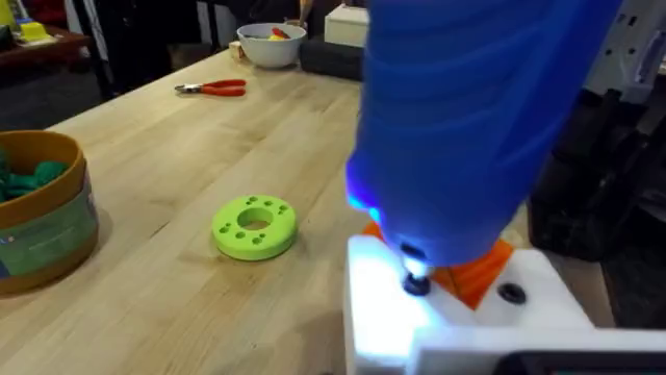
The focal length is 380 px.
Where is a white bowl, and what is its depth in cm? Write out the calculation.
Position in the image: (270, 43)
Opposite edges: (241, 45), (299, 45)
Apparent size = 299 − 241 = 58 px
Real size ≈ 12.3 cm
Distance from the camera = focal length × real size ÷ apparent size = 380 × 12.3 ÷ 58 = 80.6 cm
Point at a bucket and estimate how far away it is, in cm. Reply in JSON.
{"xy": [42, 225], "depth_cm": 31.3}
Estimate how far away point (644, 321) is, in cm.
126.1
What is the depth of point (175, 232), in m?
0.41
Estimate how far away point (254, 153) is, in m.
0.55
